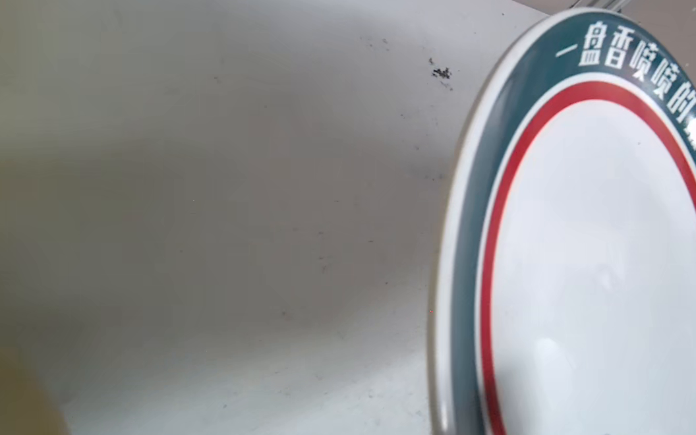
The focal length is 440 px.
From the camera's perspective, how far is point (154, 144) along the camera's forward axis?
0.822 feet

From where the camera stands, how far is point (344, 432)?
0.233 m

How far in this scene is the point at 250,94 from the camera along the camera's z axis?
29.3cm

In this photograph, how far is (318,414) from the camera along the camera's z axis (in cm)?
23.1

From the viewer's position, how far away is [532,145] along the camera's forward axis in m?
0.115

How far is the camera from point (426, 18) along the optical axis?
43.4cm

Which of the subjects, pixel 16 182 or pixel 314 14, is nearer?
pixel 16 182

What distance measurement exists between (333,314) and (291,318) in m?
0.025

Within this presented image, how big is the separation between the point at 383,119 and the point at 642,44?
0.729 ft

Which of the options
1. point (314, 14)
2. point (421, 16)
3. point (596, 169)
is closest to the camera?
point (596, 169)

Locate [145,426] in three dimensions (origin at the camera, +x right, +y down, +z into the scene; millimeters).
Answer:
(-78, 78, 200)

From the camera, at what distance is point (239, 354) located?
227 millimetres

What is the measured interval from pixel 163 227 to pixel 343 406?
4.80 inches

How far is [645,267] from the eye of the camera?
0.144 m

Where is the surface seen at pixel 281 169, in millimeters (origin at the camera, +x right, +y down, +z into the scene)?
(-37, -28, 281)

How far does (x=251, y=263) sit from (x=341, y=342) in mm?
63

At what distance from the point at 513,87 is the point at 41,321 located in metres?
0.195

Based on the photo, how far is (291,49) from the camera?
0.327m

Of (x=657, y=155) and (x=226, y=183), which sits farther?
(x=226, y=183)

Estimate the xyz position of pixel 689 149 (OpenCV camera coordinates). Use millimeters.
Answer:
(137, -25, 155)

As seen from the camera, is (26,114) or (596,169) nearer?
(596,169)

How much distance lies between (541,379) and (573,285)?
2.9 centimetres

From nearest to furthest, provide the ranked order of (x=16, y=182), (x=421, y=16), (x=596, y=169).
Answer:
(x=596, y=169), (x=16, y=182), (x=421, y=16)
